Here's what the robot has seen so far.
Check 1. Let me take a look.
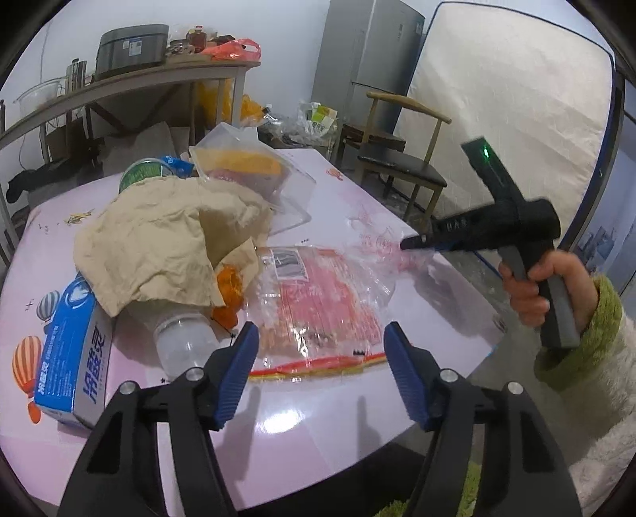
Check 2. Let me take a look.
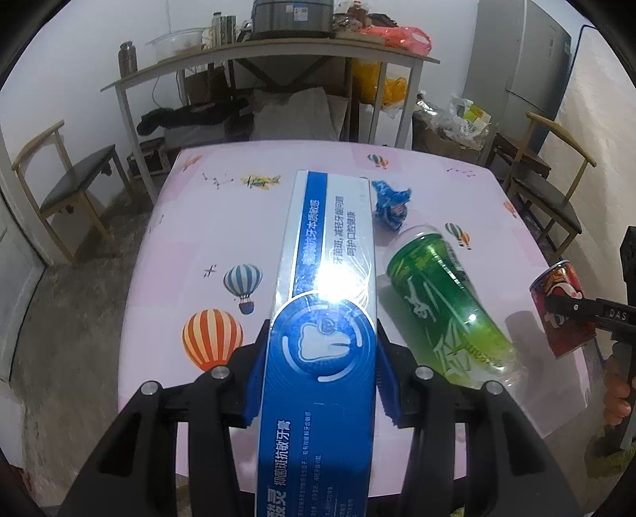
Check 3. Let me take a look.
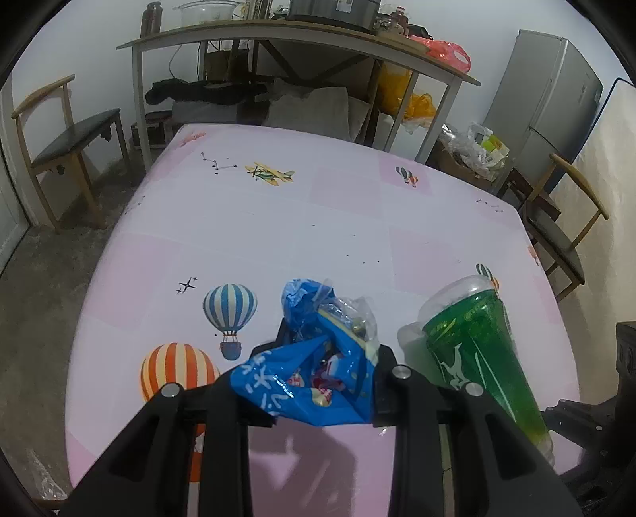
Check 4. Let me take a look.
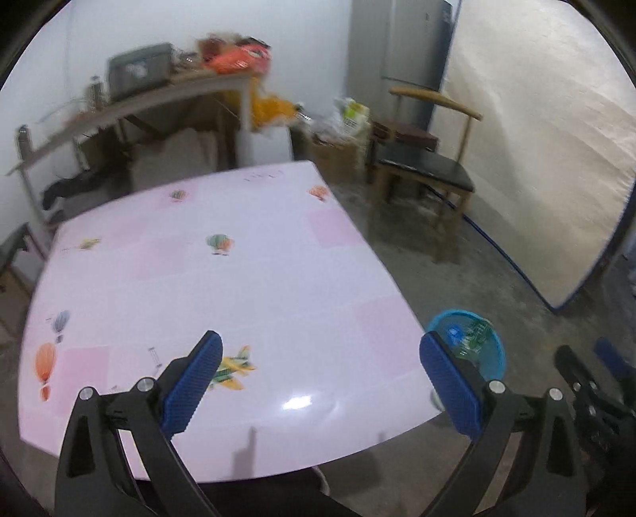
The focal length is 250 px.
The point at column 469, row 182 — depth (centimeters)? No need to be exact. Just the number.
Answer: 78
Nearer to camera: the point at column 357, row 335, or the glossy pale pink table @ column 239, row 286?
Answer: point at column 357, row 335
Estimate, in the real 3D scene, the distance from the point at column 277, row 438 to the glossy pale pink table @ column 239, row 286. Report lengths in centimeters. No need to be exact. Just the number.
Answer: 18
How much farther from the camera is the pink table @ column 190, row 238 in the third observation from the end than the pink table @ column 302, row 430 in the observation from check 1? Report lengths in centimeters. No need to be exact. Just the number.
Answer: 15
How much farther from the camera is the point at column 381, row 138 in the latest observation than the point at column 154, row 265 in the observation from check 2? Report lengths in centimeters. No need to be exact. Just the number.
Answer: 101
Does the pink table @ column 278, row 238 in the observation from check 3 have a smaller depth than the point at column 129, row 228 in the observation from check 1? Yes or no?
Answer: No.
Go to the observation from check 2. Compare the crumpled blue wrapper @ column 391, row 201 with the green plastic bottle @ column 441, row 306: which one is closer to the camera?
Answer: green plastic bottle
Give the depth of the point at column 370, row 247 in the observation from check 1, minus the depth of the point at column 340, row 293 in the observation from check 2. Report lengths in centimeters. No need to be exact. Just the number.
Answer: 19
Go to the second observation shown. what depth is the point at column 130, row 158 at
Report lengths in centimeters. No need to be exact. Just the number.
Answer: 109
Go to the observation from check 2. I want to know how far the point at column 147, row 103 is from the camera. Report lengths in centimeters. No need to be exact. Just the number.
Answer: 85
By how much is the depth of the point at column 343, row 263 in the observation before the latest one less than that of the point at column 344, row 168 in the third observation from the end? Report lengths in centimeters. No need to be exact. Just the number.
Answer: 17
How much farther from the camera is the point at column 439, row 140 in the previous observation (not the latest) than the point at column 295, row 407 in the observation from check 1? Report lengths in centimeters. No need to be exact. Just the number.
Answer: 115
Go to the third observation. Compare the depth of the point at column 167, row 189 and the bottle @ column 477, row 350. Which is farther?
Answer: point at column 167, row 189
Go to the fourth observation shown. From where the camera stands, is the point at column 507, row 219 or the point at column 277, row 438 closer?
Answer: point at column 277, row 438
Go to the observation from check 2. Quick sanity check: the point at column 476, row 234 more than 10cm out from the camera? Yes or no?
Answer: Yes.
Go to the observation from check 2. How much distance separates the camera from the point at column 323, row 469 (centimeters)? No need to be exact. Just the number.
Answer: 7
